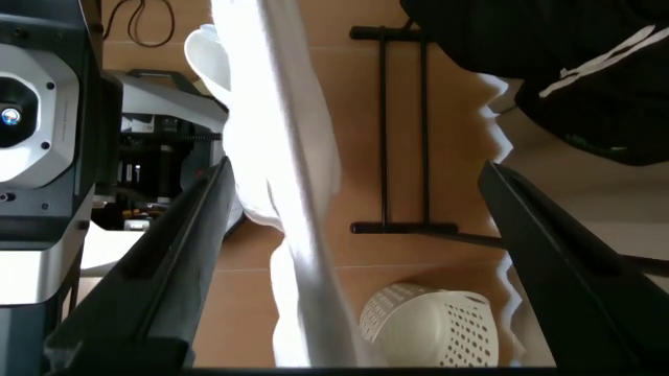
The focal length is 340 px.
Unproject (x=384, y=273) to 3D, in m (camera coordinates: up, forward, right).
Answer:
(-0.293, 1.153, 0.180)

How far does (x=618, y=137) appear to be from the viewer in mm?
521

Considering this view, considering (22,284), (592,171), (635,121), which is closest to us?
(22,284)

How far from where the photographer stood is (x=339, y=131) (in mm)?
1180

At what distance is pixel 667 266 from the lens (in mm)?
358

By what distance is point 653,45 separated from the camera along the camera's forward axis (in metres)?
0.377

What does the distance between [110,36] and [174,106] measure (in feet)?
1.499

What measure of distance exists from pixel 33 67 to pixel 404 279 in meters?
1.083

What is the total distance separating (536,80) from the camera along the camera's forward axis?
54.1 centimetres

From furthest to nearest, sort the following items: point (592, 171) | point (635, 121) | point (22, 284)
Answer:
point (592, 171), point (635, 121), point (22, 284)

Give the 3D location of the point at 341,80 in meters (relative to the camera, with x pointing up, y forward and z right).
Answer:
(0.376, 1.186, 0.034)

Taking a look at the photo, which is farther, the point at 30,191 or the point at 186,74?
the point at 186,74

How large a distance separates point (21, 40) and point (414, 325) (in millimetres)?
1089

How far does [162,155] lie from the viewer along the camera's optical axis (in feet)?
3.167

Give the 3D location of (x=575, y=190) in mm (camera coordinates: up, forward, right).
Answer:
(-10, 1021, 748)

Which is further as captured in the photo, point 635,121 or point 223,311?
point 223,311

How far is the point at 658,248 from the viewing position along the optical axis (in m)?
0.731

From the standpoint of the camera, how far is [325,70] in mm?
1185

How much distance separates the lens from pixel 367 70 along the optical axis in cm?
119.5

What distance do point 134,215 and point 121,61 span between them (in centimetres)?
54.0

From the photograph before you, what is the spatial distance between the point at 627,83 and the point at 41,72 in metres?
0.689

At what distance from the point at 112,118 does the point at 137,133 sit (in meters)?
0.576
